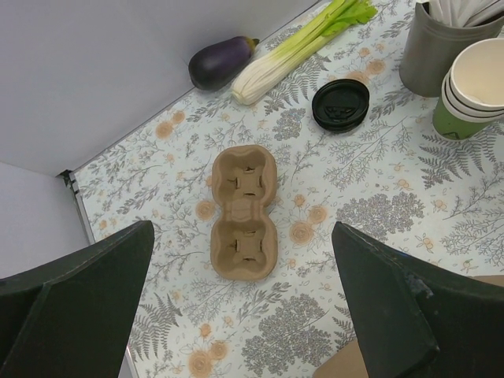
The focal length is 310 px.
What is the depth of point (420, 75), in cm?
47.5
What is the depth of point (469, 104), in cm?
35.8
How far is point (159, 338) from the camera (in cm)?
54.9
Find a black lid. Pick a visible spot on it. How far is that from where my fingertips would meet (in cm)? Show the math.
Where the fingertips would meet: pixel (242, 229), depth ~ 14.9 cm
Black lid: pixel (340, 104), depth ~ 52.1 cm
Forward = object depth - fingertip depth = 52.1 - 14.9 = 37.2 cm
Right of the fingertips ~ 16.2 cm
Down from the fingertips ~ -16.6 cm
Distance = sqrt(forward**2 + right**2 + down**2) = sqrt(37.2**2 + 16.2**2 + (-16.6)**2) = 43.8 cm
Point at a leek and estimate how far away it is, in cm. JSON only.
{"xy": [266, 71], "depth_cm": 56.7}
